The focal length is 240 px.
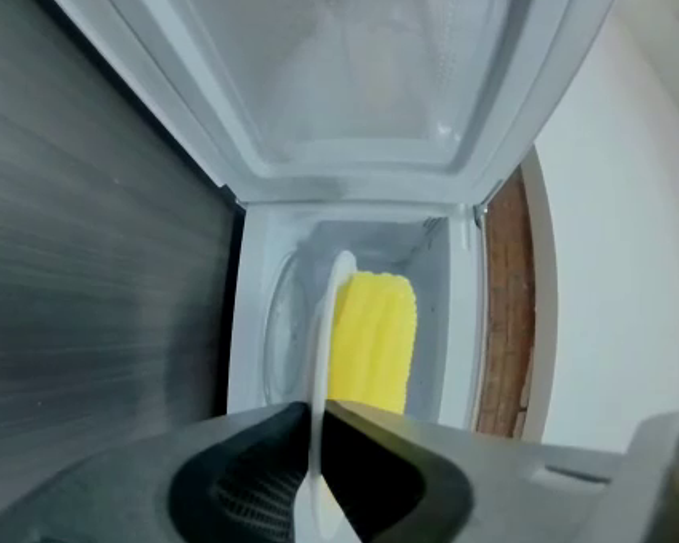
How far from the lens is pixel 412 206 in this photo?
0.227 m

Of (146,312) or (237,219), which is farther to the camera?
(237,219)

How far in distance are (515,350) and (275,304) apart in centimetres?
74.7

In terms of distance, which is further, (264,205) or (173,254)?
(264,205)

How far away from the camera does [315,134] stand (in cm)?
15.3

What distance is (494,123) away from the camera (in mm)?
124

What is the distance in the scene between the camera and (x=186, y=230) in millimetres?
169

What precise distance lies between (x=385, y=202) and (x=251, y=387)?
22.0 cm

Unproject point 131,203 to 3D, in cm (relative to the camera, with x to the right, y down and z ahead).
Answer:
(-12.7, -4.5, 11.7)

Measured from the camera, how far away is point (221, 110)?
125mm

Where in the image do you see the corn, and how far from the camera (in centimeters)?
(371,340), 13.9 centimeters

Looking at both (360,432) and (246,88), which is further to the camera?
(246,88)

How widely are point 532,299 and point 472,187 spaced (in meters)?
0.693

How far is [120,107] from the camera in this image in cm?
9.5

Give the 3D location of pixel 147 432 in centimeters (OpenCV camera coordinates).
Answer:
(-13.6, 11.5, 12.0)

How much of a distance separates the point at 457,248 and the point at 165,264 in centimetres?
24.8

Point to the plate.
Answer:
(323, 347)

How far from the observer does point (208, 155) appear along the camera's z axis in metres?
0.160

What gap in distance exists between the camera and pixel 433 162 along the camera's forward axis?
0.553 feet
